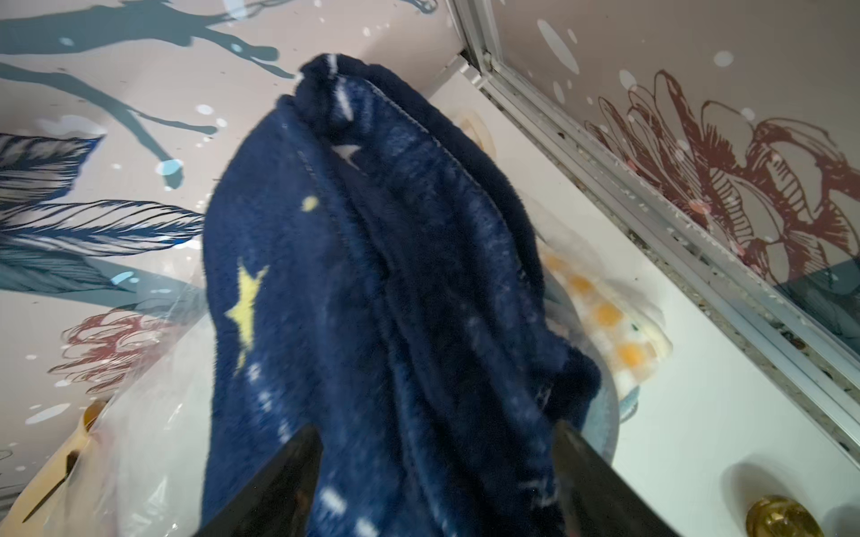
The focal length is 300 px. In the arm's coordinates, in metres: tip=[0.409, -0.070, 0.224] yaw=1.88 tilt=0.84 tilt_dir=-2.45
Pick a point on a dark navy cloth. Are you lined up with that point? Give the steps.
Dark navy cloth: pixel (341, 241)
Spot straight below the gripper: (520, 391)
Gap right in the picture ≈ -0.069 m
Gap up in the picture ≈ 0.083 m
Picture right, in the arm's axes = (cos(yaw), sin(yaw)) = (cos(1.88), sin(1.88)) = (-0.304, 0.953)
Picture up, in the arm's axes = (-sin(yaw), cos(yaw)) = (-0.953, -0.304)
Move = gap right × picture right + gap up × picture up = -0.069 × (-0.304, 0.953) + 0.083 × (-0.953, -0.304) = (-0.058, -0.091) m
Goal = tip + move = (0.409, -0.070) + (-0.058, -0.091) = (0.351, -0.161) m
Distance to move = √((-0.058)² + (-0.091)²) = 0.108 m
Lined up (within 0.02 m)? 0.108 ≥ 0.02, so no
